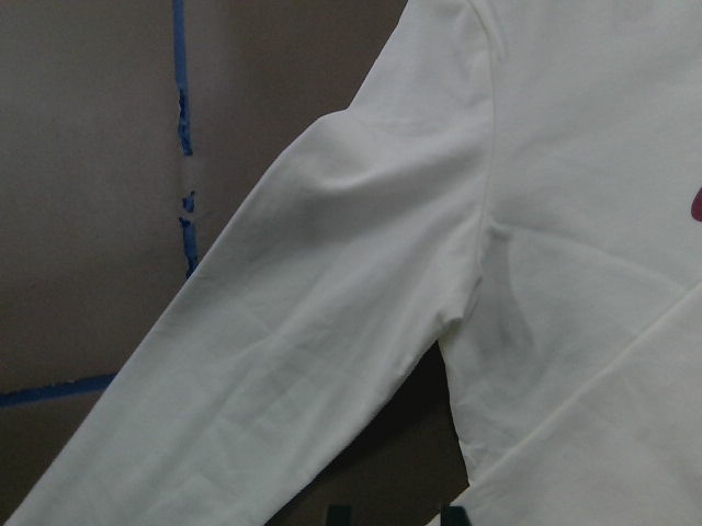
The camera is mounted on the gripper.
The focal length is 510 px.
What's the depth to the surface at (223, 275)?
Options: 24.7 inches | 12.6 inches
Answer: 12.6 inches
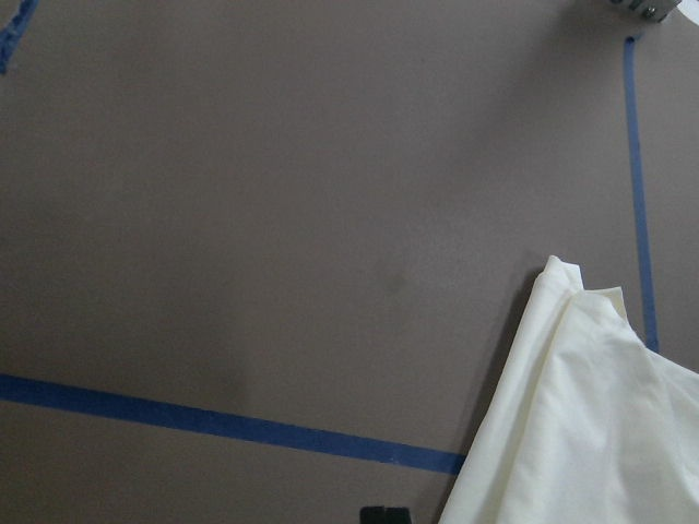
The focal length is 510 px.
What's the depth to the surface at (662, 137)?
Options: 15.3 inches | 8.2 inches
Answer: 15.3 inches
